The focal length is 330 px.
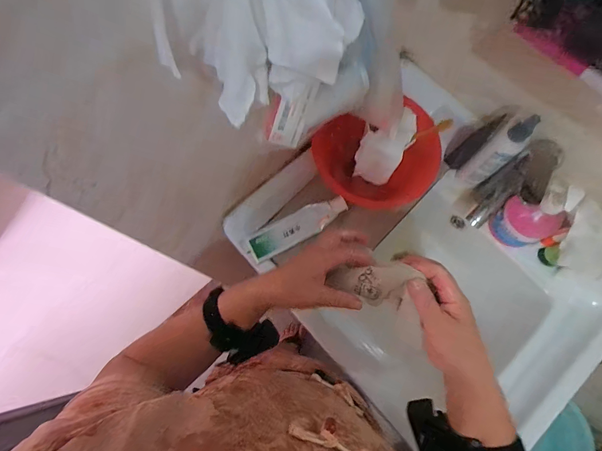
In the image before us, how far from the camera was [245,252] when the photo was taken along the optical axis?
1.882 ft

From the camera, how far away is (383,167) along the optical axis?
1.774ft

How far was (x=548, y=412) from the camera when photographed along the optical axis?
0.500 meters

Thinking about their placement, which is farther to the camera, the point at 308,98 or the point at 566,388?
the point at 566,388

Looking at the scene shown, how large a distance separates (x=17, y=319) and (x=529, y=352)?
63.45 inches

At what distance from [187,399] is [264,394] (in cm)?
7.5

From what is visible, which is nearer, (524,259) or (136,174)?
(136,174)

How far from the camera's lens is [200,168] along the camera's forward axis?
44.5cm

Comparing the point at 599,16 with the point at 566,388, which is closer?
the point at 599,16

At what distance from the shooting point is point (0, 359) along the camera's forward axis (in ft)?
4.088

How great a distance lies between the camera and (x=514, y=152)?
0.508 metres

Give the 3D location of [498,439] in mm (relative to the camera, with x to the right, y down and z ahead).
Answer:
(190, 206, 320)

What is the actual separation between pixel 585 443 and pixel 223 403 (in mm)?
1267

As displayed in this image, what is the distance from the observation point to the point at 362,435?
0.327m

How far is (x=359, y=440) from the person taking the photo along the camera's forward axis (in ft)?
1.021

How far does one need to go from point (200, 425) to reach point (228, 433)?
22 millimetres

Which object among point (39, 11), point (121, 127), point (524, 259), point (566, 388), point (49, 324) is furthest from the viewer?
point (49, 324)

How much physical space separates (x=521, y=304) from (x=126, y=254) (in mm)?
1408

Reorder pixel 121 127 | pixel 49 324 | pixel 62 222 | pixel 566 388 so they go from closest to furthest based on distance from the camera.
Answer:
pixel 121 127 → pixel 566 388 → pixel 62 222 → pixel 49 324

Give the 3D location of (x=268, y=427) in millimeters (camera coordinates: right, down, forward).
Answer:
(-26, 163, 269)

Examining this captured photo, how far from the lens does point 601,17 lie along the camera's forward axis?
337mm

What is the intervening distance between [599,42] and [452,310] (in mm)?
312

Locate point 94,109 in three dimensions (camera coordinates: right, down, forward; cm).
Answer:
(-17.7, -9.9, 28.5)
